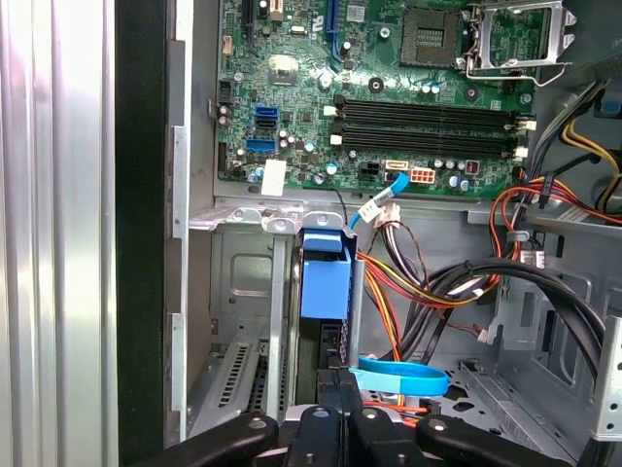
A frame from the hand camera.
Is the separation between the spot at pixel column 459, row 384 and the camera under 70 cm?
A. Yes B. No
A
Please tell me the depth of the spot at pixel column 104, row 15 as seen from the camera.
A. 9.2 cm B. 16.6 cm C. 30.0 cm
C
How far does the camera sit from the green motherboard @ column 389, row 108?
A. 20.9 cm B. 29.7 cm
B
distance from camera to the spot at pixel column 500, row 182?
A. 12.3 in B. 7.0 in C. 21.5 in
A
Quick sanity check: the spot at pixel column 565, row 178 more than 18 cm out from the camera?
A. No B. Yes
B
